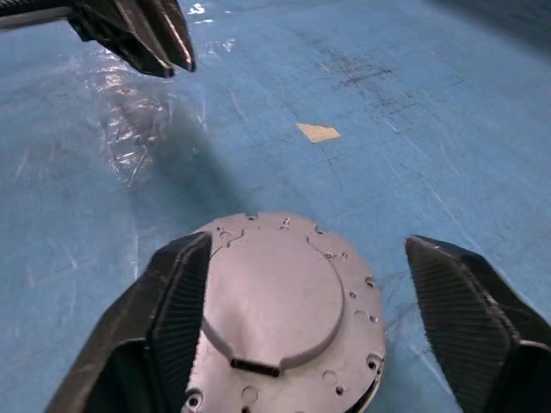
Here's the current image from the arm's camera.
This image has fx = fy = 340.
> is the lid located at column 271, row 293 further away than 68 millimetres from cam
Yes
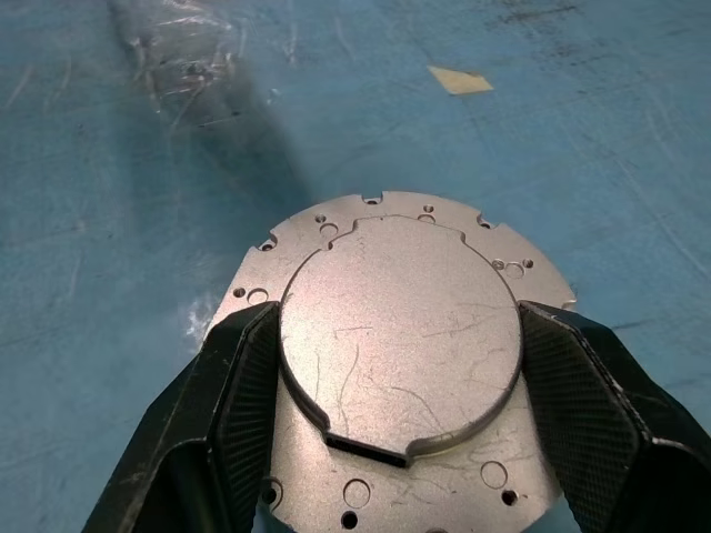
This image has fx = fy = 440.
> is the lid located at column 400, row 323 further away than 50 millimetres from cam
Yes
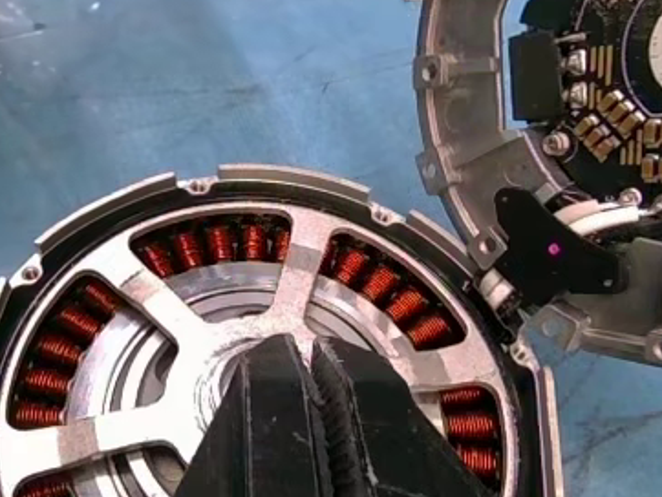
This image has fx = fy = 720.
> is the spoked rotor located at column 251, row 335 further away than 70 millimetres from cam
Yes
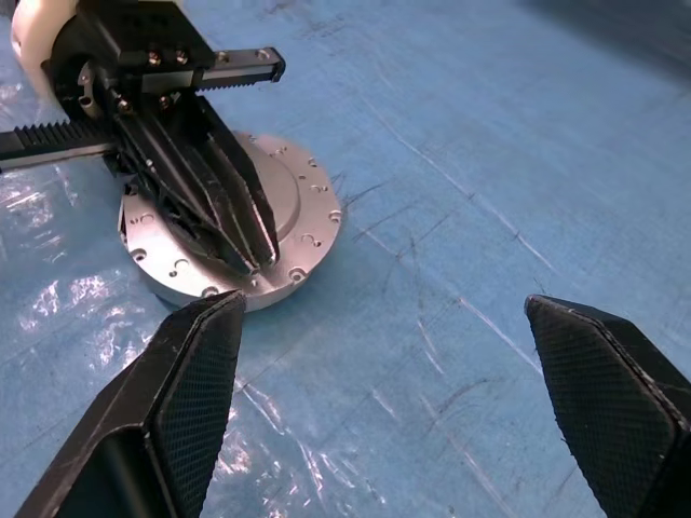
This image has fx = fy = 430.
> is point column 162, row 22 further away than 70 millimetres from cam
Yes
